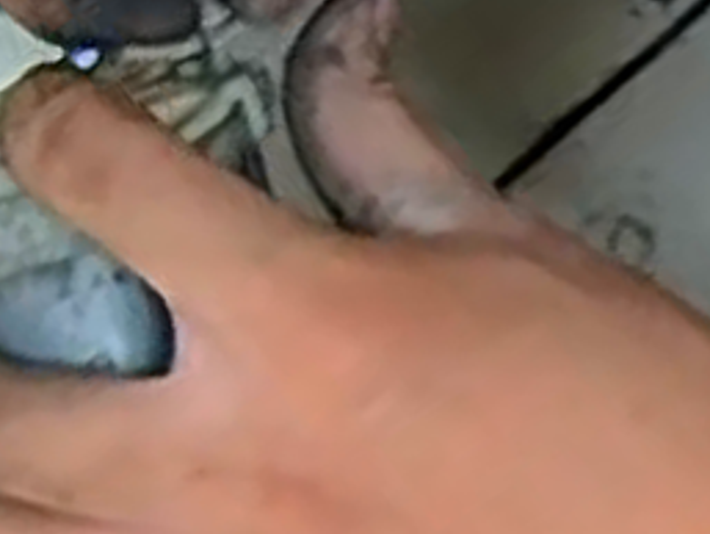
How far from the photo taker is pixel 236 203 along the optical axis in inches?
11.33

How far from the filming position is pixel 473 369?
0.948 feet

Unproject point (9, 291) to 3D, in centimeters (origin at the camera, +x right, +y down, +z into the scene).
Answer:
(-5.4, 0.4, 30.9)

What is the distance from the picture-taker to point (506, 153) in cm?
52.1

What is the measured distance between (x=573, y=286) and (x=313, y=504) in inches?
2.02

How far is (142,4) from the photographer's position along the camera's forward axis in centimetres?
30.6

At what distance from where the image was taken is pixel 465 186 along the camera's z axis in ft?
1.073

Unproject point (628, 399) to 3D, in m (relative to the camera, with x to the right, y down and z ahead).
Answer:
(0.039, 0.019, 0.299)

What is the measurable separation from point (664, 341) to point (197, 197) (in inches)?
2.88

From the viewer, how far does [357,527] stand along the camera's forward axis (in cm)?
29.2

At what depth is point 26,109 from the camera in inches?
11.84

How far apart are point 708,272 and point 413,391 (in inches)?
9.60

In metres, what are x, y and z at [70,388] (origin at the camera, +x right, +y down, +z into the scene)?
(-0.043, 0.018, 0.298)

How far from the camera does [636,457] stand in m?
0.297

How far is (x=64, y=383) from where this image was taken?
29.9 centimetres

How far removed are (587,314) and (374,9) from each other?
71 mm
